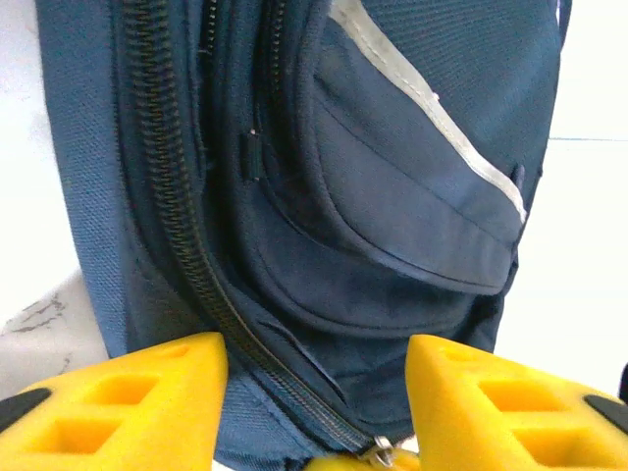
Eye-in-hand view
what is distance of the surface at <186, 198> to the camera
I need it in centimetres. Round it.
8
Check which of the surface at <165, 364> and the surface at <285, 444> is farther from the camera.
surface at <285, 444>
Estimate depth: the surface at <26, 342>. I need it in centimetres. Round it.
10
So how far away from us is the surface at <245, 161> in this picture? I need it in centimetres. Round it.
9
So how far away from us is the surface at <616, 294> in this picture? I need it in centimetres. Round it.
59
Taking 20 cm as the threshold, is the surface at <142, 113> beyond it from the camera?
nope
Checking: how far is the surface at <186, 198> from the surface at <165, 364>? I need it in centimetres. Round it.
3
